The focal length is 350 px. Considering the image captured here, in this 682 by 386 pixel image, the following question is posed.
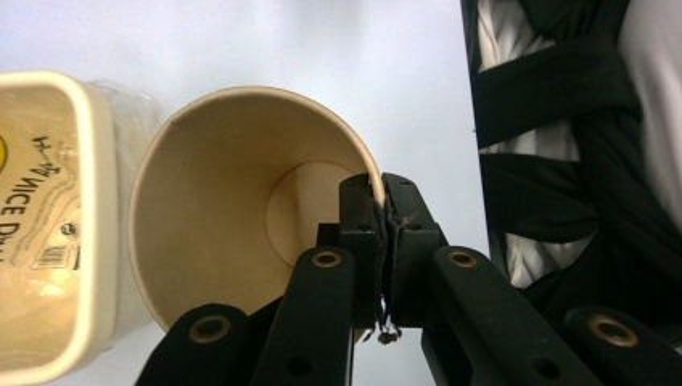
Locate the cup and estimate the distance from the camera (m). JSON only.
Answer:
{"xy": [243, 211], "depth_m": 0.169}

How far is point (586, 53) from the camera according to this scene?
0.271 meters

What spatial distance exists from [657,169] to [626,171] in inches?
0.69

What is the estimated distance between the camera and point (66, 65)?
33.9 centimetres

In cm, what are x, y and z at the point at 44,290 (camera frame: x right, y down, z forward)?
(-25.7, 8.4, 29.9)

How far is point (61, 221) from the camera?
0.305 m

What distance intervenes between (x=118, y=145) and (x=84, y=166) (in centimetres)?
2.9

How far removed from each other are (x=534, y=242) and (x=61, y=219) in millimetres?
431

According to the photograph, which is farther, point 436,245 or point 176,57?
point 176,57

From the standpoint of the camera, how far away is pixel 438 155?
12.43 inches

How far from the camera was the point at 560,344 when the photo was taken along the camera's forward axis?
49 millimetres

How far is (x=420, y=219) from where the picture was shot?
0.081 m

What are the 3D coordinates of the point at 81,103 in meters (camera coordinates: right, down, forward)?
(-0.133, -0.046, 0.177)

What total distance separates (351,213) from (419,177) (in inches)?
9.46

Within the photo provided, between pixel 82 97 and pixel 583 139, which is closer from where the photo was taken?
pixel 82 97

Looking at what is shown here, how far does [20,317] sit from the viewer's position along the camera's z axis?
27.5cm

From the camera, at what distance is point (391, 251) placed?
0.081 metres

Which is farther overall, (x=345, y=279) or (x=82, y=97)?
(x=82, y=97)
